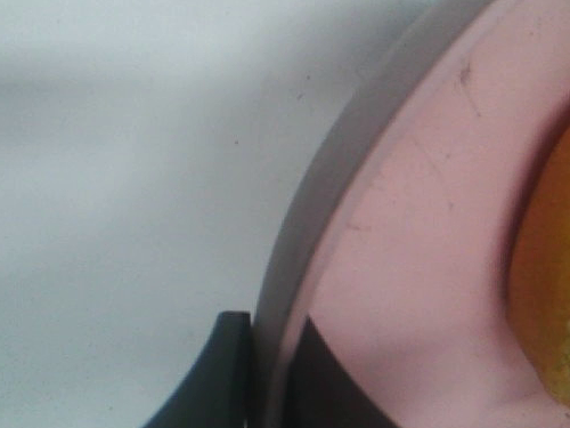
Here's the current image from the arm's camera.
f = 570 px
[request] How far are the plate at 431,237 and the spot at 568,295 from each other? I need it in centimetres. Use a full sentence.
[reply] distance from the plate at 431,237 to the spot at 568,295 is roughly 3.0 cm
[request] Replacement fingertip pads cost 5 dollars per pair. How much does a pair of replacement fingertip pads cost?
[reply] A pair of replacement fingertip pads costs 5 dollars.
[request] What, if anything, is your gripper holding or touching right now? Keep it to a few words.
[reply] The rim of a pink dish
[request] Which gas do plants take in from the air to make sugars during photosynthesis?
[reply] Plants take in carbon dioxide from the air to make sugars.
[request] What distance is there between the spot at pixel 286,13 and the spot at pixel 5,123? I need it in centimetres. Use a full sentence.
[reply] The distance from the spot at pixel 286,13 to the spot at pixel 5,123 is 10.3 cm.
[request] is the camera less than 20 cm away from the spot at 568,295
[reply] Yes
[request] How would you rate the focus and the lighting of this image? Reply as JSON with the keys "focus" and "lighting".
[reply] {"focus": "soft and somewhat blurry", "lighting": "fairly dim, with soft shadows"}
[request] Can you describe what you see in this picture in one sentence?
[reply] A close-up view shows dark gripper fingers at the grey-looking rim of a pink plate or dish, with part of an orange object at the right and a pale, speckled surface to the left.
